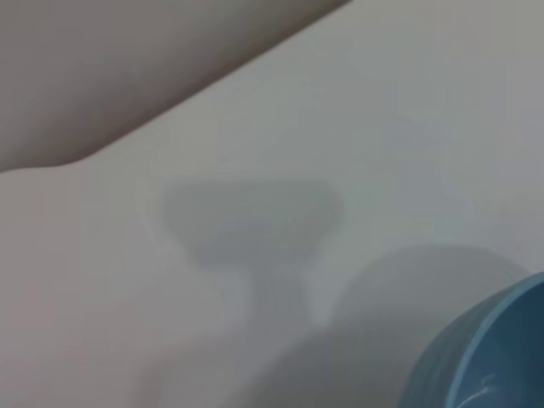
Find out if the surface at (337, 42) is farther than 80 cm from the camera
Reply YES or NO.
NO
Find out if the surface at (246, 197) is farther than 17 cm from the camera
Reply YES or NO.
YES
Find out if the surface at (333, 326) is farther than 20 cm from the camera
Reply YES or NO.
YES
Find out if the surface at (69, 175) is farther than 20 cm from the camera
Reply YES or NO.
YES
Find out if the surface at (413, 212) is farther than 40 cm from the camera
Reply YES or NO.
NO
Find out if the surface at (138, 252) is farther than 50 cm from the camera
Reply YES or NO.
NO
